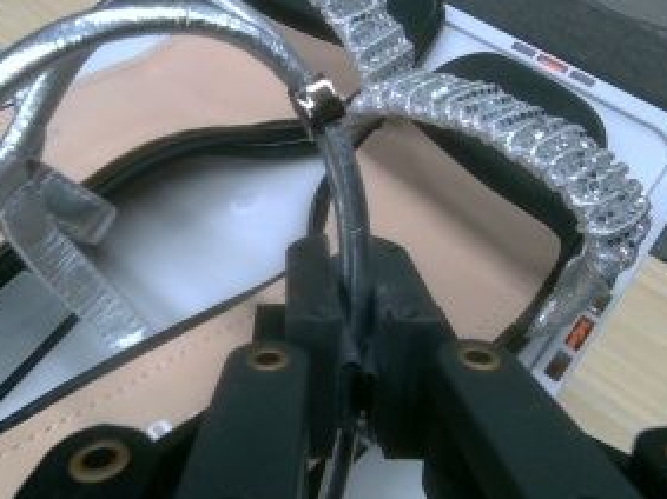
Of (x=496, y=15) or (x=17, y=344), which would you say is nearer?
(x=17, y=344)

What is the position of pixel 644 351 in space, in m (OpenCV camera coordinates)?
(0.206, 0.068, 0.357)

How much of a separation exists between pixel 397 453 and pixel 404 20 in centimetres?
18.2

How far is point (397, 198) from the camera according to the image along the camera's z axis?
6.55 inches

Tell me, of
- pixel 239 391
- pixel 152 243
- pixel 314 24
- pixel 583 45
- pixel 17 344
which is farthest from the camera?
pixel 583 45

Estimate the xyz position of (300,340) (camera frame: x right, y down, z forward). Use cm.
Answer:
(-0.5, 1.4, 7.8)

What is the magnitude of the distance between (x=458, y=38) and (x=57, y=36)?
0.186 m

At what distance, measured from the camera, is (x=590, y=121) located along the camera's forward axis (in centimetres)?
20.0

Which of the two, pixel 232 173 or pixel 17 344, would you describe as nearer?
pixel 17 344

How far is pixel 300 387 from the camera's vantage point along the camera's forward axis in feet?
0.212

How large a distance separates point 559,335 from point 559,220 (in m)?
0.035

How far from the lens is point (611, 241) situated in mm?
135

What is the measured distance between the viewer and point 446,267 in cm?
15.2

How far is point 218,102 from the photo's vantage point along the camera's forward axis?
181 mm

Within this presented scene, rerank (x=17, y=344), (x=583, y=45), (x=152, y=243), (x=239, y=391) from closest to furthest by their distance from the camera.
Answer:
(x=239, y=391)
(x=17, y=344)
(x=152, y=243)
(x=583, y=45)

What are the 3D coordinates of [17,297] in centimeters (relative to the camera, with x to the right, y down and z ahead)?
(-8.6, 1.3, 13.2)

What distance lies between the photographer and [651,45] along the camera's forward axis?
4.244 feet

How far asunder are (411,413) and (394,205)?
0.093m

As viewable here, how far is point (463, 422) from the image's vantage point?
0.207 ft

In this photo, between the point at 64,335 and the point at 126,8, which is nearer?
the point at 126,8

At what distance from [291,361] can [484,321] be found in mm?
81

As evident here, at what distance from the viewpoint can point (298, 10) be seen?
21.3 cm

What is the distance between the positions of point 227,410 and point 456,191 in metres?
0.126
